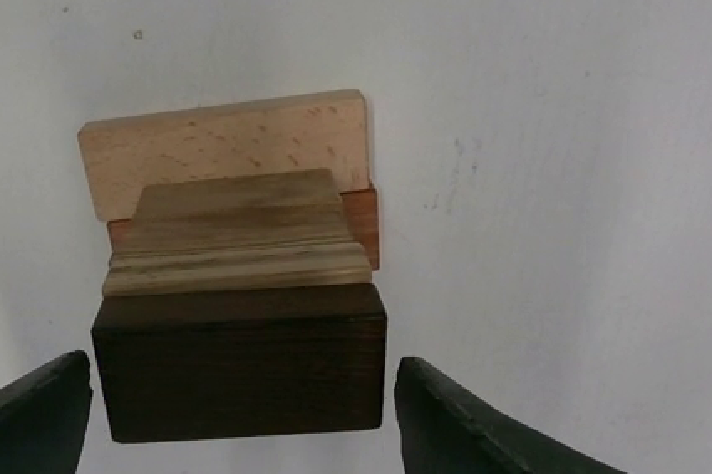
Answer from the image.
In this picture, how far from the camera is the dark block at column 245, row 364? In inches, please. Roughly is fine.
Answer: 5 in or so.
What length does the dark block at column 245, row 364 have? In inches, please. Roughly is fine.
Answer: That's around 2 in.
